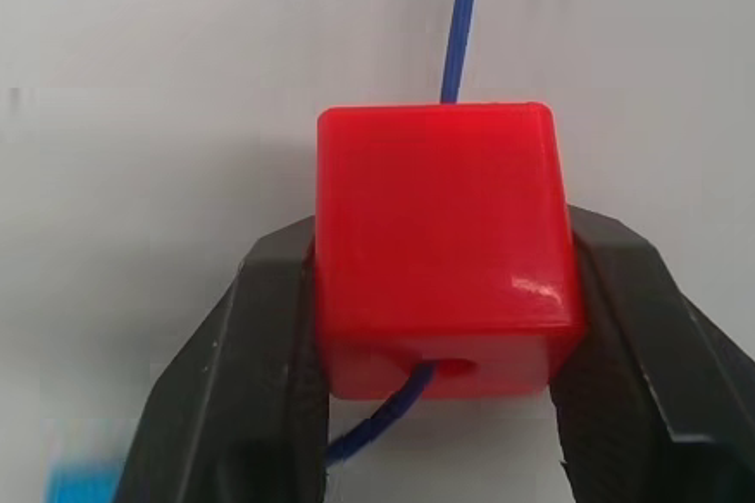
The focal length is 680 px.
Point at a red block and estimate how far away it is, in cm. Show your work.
Pixel: (445, 247)
Endpoints: (315, 255), (570, 247)
Apparent size = √((570 − 315)² + (255 − 247)²) = 255 px
Physical size ≈ 2.8 cm
Depth = focal length × physical size ÷ apparent size = 680 × 2.8 ÷ 255 = 7.5 cm
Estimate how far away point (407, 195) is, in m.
0.078
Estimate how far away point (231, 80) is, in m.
0.116
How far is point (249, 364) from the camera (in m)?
0.063
